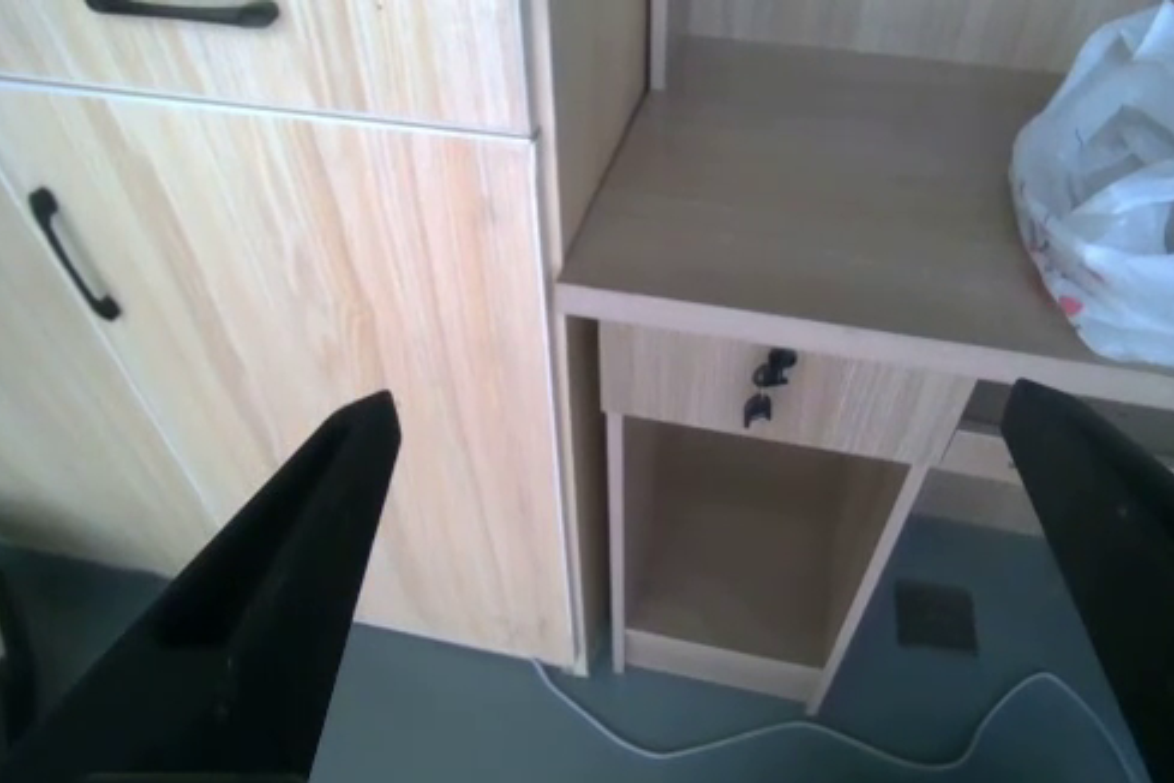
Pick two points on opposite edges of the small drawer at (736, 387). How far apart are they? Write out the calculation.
Physical span ≈ 28.6 cm
Edges: (604, 366), (955, 423)
Span in pixels = √((955 - 604)² + (423 - 366)²) = 356 px
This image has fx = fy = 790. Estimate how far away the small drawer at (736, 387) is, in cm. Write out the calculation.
Distance = focal length × physical span / span in pixels = 790 × 28.6 / 356 = 63.5 cm
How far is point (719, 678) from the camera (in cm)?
108.1
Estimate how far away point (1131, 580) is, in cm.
9.8
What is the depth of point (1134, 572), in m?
0.10
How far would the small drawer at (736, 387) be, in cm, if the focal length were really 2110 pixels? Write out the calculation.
Distance = focal length × physical span / span in pixels = 2110 × 28.6 / 356 = 169.5 cm
